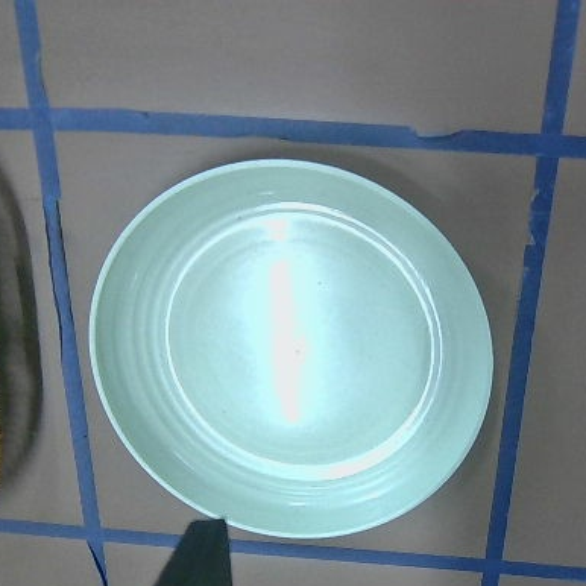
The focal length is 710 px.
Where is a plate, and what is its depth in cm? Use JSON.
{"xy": [292, 345], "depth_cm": 36.2}
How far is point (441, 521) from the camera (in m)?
0.404
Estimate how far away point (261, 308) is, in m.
0.356
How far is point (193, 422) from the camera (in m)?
0.380
